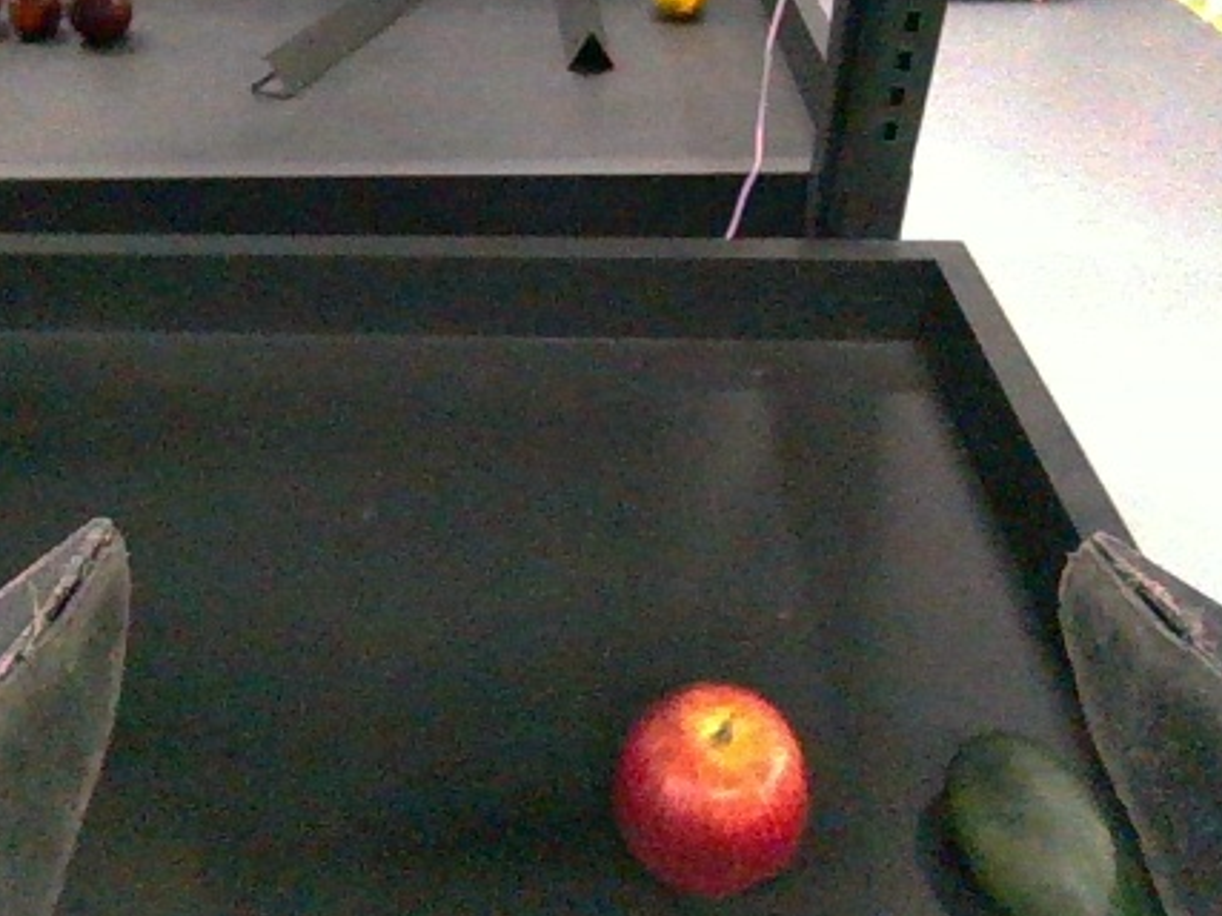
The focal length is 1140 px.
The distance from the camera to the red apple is 0.460 m.
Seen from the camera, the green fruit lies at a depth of 0.450 m.
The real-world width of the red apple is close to 0.082 m.
